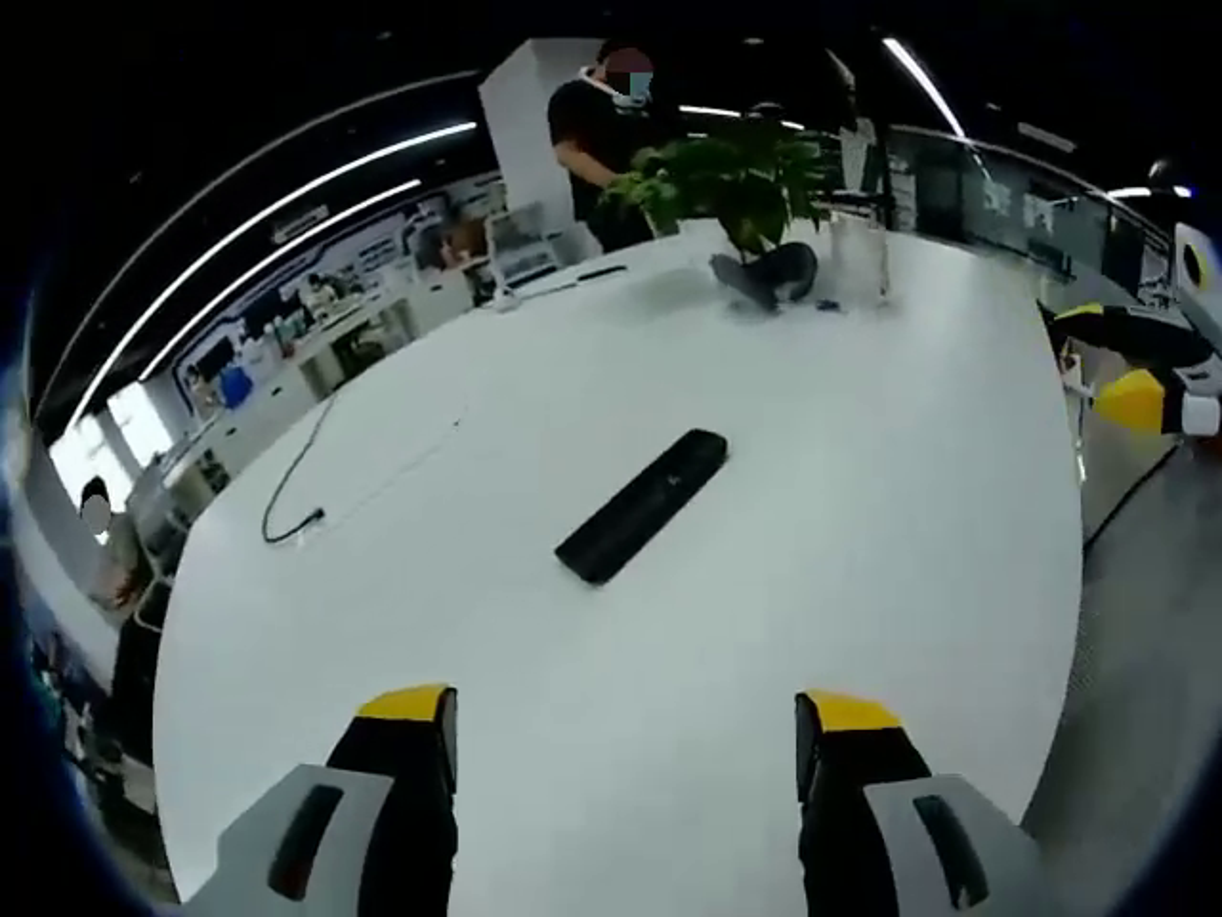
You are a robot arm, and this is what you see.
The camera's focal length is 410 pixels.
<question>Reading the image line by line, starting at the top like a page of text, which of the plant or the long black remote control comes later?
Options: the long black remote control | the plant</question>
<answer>the long black remote control</answer>
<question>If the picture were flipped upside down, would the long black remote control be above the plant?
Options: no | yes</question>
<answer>yes</answer>
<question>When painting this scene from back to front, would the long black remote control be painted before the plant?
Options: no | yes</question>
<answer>no</answer>
